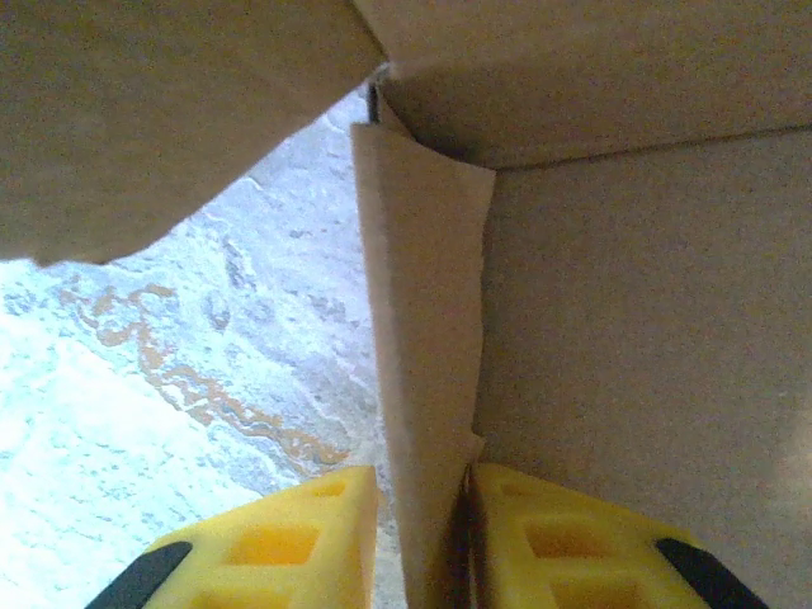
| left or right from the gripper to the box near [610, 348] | right |
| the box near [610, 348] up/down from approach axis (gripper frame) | up: 2.7 cm |
